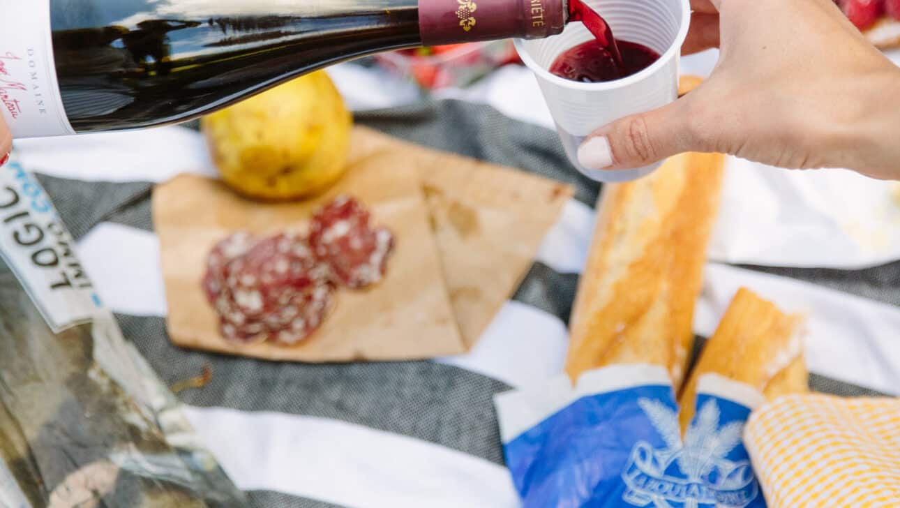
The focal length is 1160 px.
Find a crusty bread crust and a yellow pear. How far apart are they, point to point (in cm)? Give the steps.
Crusty bread crust: pixel (647, 269), depth ~ 55.8 cm
Yellow pear: pixel (282, 139), depth ~ 58.6 cm
Gap across the image ~ 19.1 cm
Depth gap = 58.6 - 55.8 = 2.8 cm
Total distance = sqrt(gap across the image**2 + depth gap**2) = sqrt(19.1**2 + 2.8**2) = 19.3 cm
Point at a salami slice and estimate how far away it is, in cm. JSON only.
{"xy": [268, 290], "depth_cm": 57.3}
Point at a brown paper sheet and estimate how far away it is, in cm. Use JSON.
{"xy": [419, 264], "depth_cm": 59.9}
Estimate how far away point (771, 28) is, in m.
0.436
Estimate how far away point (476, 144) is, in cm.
64.8
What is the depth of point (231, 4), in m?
0.460
